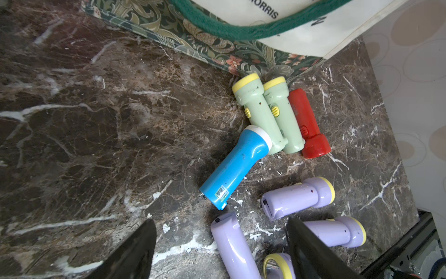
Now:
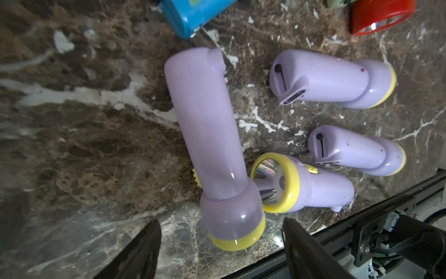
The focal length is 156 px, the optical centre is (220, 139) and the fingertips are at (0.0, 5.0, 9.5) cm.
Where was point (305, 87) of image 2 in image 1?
[281, 215]
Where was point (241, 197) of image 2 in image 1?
out of view
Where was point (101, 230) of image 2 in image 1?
out of view
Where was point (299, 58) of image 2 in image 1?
[274, 200]
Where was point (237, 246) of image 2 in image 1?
out of view
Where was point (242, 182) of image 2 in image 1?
out of view
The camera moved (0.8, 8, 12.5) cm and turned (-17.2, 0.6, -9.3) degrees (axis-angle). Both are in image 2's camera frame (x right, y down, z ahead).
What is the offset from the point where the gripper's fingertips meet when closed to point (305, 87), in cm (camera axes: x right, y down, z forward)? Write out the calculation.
In image 1: (281, 215)
Lens distortion: small, but non-square pixels can throw off triangulation
Depth by eye ≈ 11.8 cm
Right of the camera ≈ 6.4 cm
Down from the camera ≈ -3.7 cm
Offset = (right, down, depth) - fingertips = (6.4, -3.7, 11.8) - (0.0, 5.0, 9.5) = (6.4, -8.7, 2.3) cm
Between the fingers? no
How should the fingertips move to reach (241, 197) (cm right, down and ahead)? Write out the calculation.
In image 1: out of view, so can't triangulate
Depth by eye ≈ 10.3 cm
Right of the camera ≈ 1.3 cm
Down from the camera ≈ 3.6 cm
Offset = (right, down, depth) - fingertips = (1.3, 3.6, 10.3) - (0.0, 5.0, 9.5) = (1.3, -1.4, 0.8) cm
Between the fingers? maybe
